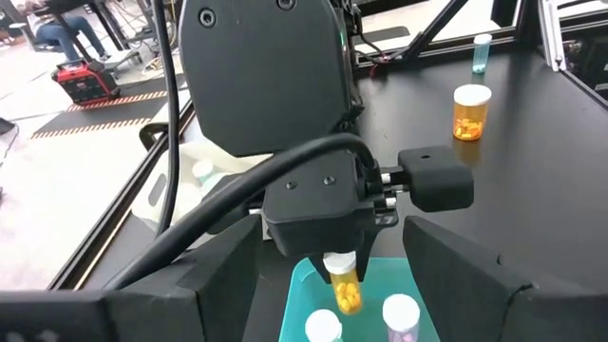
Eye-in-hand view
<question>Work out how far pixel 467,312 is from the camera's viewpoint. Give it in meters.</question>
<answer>0.071</answer>
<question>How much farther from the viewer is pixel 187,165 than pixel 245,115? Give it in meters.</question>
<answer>0.346</answer>
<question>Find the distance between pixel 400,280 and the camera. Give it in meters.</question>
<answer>0.283</answer>
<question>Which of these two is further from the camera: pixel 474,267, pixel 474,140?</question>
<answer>pixel 474,140</answer>
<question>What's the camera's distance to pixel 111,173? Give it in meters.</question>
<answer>2.201</answer>
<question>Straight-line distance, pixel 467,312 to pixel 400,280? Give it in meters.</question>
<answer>0.228</answer>
